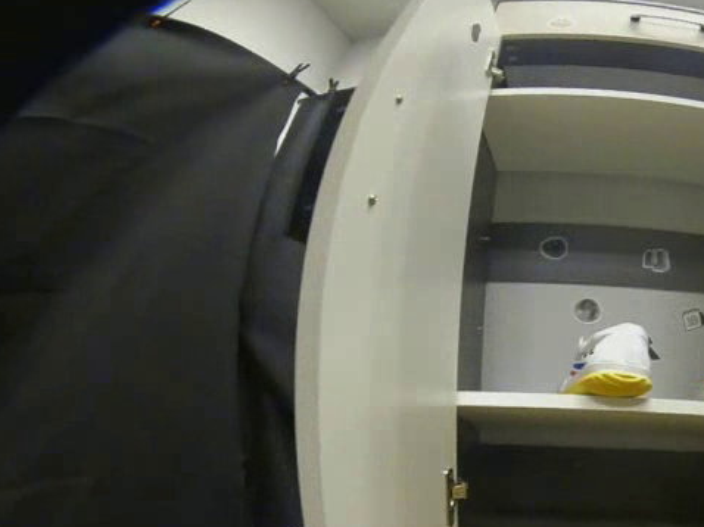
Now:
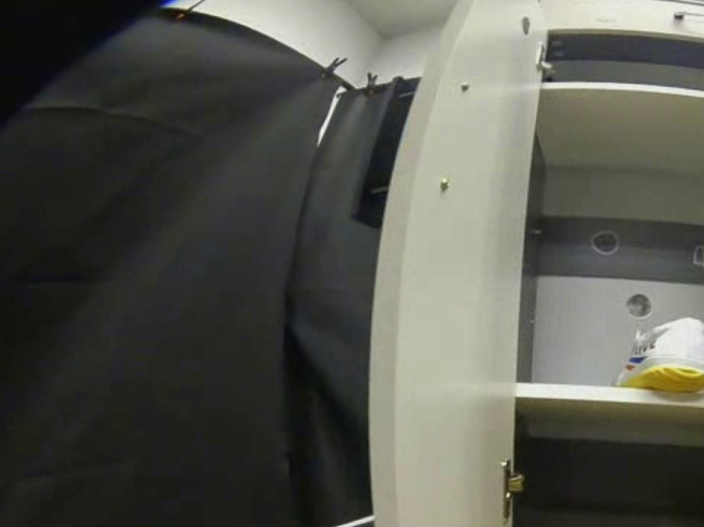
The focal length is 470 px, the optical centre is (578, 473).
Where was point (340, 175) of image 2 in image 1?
[295, 184]
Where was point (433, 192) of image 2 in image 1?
[359, 205]
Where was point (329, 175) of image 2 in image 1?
[286, 184]
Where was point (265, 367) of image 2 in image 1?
[221, 376]
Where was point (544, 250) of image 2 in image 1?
[492, 257]
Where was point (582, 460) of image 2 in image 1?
[532, 466]
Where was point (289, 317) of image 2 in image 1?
[243, 327]
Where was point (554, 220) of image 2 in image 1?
[504, 226]
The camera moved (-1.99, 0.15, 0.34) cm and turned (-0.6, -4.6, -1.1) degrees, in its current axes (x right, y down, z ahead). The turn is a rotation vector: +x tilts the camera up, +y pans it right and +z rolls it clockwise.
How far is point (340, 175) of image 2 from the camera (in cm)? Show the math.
Same point in image 1: (295, 184)
Lens distortion: too large to triangulate
Depth ≈ 73.5 cm
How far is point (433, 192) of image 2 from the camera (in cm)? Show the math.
Same point in image 1: (359, 205)
Lens distortion: too large to triangulate
Depth ≈ 19.9 cm
